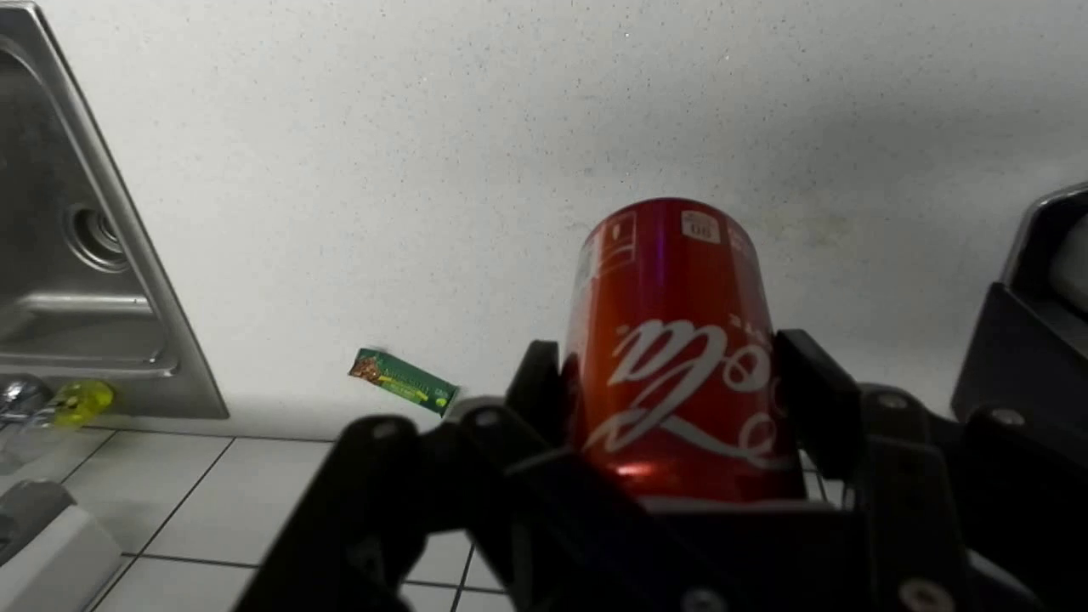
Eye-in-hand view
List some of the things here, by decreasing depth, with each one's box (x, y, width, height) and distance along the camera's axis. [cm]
stainless steel sink: [0, 2, 227, 416], 96.5 cm
green snack bar: [348, 348, 111, 68], 77.8 cm

